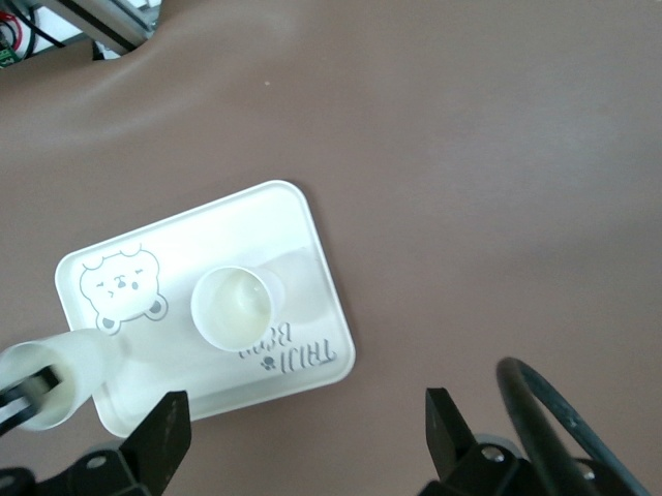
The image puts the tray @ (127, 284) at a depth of 45.3 cm.
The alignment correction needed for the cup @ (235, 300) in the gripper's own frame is 9.4 cm left and 2.7 cm down.
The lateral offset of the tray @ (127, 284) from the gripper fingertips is 22.1 cm left.
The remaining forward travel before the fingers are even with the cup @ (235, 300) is 27.3 cm.
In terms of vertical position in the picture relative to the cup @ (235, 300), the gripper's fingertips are further down.
